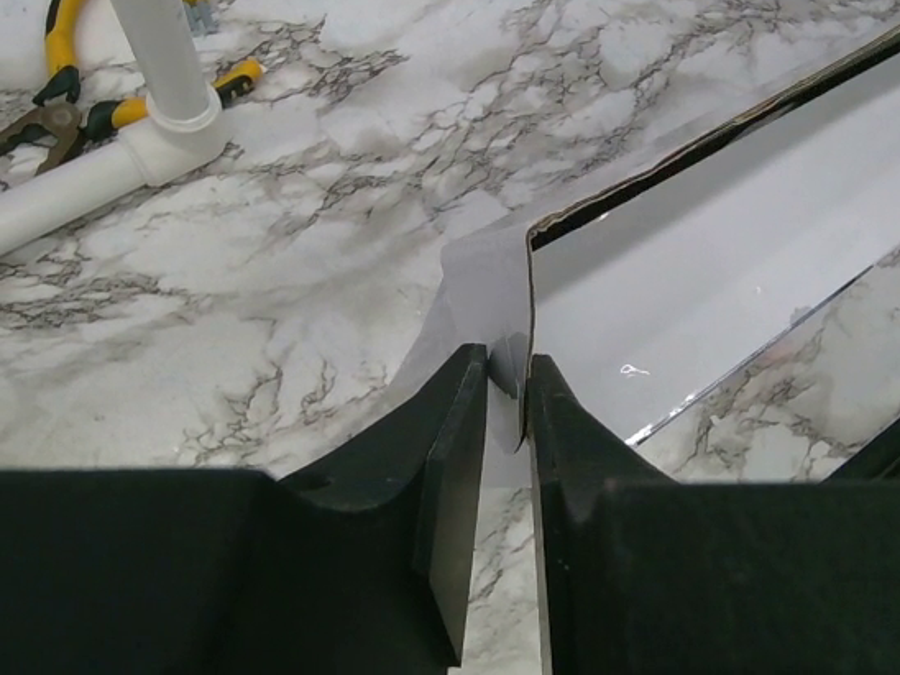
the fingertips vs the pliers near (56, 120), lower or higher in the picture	Lower.
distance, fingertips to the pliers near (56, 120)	32.5 centimeters.
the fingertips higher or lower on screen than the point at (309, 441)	Higher.
